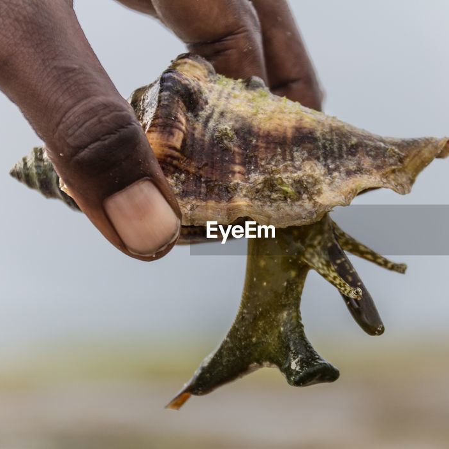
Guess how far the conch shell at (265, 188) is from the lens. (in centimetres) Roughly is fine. about 17 cm
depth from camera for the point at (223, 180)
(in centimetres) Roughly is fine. about 17 cm
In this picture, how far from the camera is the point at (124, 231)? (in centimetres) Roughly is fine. about 16 cm
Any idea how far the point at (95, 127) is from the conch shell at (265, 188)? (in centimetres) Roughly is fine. about 4 cm
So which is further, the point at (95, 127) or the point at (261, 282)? the point at (261, 282)
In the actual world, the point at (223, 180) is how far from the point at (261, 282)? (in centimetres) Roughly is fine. about 3 cm
